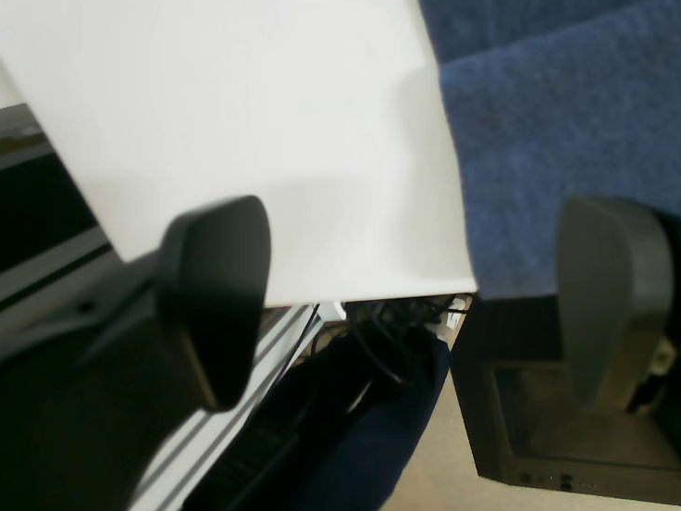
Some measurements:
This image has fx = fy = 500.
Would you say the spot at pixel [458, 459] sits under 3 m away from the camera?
yes

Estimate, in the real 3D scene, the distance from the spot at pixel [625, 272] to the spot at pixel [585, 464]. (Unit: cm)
68.2 cm

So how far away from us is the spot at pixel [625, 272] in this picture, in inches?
2.6 in

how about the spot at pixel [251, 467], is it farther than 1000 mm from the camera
no

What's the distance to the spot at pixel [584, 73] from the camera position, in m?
0.151 m

